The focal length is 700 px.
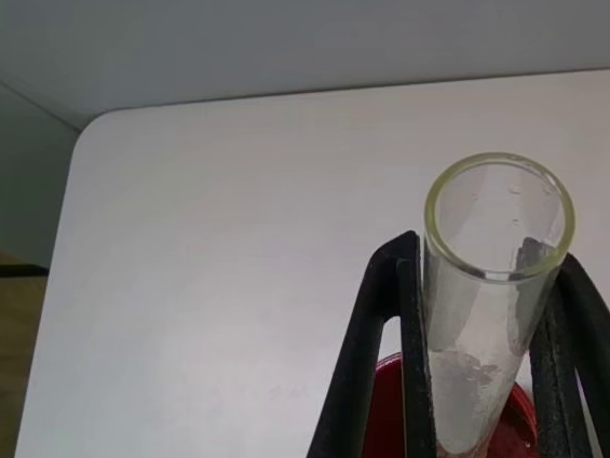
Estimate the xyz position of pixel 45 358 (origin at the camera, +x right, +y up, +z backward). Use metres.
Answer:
(-0.153, -0.079, -0.441)

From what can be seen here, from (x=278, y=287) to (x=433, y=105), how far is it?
133 millimetres

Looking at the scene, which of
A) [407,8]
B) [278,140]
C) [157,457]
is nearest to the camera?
[407,8]

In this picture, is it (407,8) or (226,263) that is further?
(226,263)

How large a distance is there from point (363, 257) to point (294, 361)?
66 mm

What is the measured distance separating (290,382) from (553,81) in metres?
0.212

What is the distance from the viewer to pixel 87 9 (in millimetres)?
369

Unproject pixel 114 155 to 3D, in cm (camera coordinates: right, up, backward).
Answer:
(-11.8, 4.6, -47.1)

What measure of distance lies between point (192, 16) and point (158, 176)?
0.391 feet

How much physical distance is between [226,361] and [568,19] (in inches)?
9.76

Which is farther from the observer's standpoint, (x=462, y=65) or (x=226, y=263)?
(x=226, y=263)

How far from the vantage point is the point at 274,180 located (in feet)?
1.357

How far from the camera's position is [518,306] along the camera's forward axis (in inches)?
4.17

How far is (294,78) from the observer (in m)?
0.409

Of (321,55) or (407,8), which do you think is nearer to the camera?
(407,8)

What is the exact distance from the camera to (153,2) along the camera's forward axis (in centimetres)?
35.4

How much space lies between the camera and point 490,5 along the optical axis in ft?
1.041

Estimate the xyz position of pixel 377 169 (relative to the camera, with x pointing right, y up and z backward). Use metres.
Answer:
(0.041, 0.033, -0.388)

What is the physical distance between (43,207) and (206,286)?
0.391 m

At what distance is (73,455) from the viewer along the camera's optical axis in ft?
1.348

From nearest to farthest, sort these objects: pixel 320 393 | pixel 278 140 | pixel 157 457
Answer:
pixel 320 393 < pixel 157 457 < pixel 278 140

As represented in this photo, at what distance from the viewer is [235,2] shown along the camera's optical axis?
344 mm

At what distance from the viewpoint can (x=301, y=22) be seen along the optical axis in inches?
13.87
